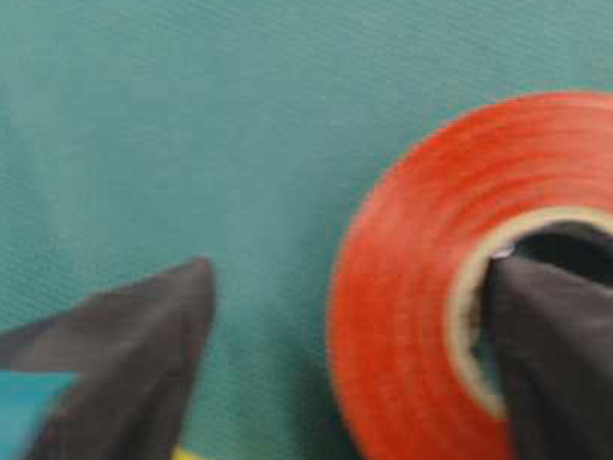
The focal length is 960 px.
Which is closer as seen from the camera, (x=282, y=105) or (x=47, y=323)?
(x=47, y=323)

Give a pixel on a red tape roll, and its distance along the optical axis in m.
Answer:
(400, 342), 0.148 m

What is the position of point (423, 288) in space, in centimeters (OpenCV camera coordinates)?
(1.8, 0.9, 14.9)

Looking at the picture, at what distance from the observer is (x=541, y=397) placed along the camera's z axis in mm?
136

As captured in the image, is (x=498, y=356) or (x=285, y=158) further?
(x=285, y=158)

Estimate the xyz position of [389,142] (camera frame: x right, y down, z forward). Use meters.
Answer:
(0.015, -0.016, 0.174)

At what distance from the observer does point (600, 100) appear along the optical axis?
0.150 meters

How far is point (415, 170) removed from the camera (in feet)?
0.501

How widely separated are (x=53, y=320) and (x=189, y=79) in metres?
0.069

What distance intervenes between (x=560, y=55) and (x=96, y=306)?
9.5cm

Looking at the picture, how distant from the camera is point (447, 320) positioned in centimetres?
14.8

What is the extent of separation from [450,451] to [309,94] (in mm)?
70

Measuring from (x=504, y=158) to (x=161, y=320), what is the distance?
0.196 ft

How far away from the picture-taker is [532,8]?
175 mm

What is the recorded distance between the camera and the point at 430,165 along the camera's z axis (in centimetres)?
15.3

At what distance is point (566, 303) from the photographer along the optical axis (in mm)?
136

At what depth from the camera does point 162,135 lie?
179 mm

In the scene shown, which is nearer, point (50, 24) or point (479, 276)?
point (479, 276)
